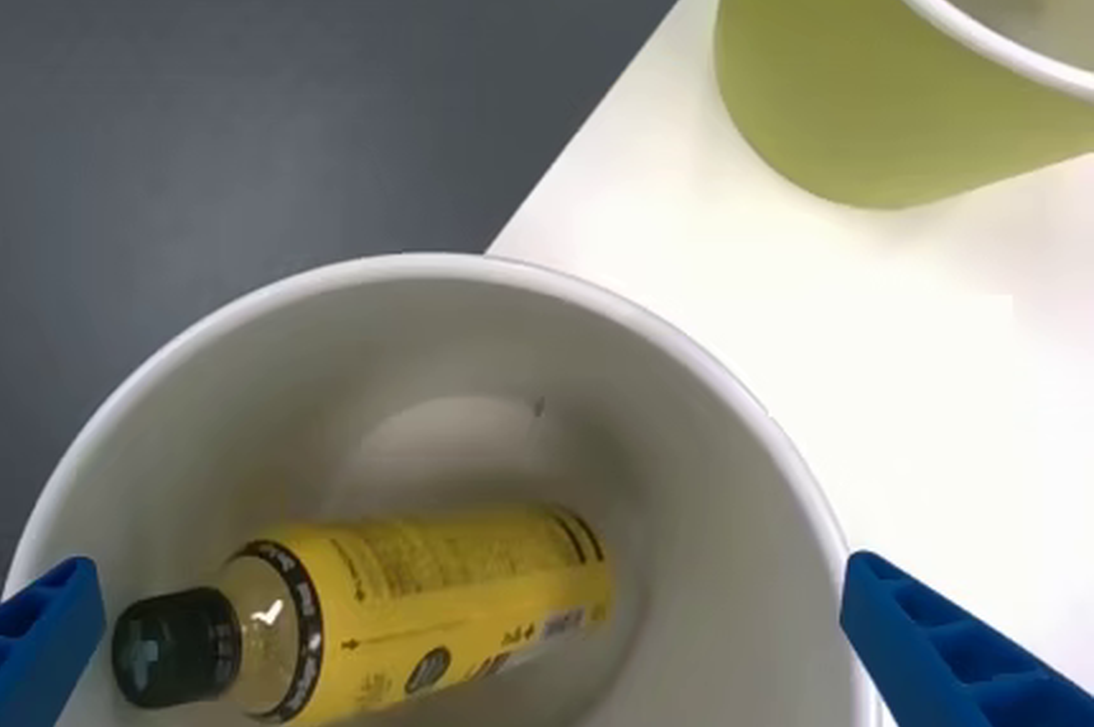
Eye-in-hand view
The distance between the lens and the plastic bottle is 12 inches.
